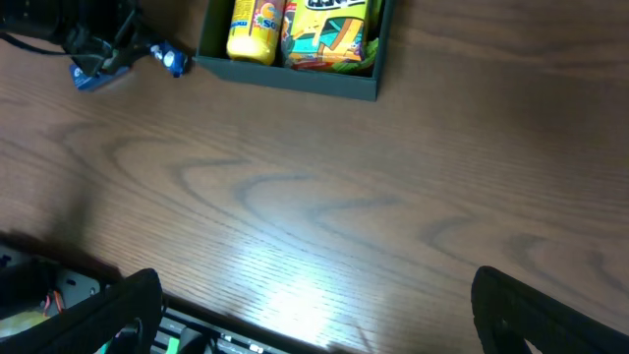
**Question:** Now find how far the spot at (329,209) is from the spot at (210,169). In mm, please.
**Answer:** It comes to 167 mm.

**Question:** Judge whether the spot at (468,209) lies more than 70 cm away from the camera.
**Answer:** no

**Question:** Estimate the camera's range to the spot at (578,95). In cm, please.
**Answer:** About 34.7 cm from the camera.

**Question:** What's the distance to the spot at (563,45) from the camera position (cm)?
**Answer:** The camera is 35.2 cm from the spot at (563,45).

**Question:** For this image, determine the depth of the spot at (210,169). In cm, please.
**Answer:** About 42.3 cm from the camera.

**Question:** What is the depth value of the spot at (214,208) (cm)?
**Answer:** Roughly 41.9 cm.

